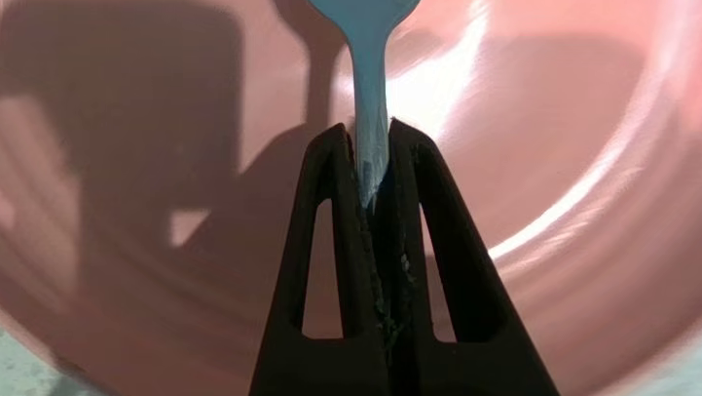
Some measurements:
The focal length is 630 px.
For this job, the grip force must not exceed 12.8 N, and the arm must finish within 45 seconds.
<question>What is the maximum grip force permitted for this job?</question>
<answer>The maximum permitted grip force is 12.8 N.</answer>
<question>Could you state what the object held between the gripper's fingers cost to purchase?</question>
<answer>The price of that object cannot be determined from the photo.</answer>
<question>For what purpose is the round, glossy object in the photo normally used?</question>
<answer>It is a dish, which is normally used for holding or serving food.</answer>
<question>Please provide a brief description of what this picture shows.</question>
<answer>Two black gripper fingers hold a slender blue-grey object above a glossy pink dish, which rests on a pale, speckled surface.</answer>
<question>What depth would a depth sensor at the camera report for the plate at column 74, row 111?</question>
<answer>12.5 centimeters</answer>
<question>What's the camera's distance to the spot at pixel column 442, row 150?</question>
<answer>14.1 centimeters</answer>
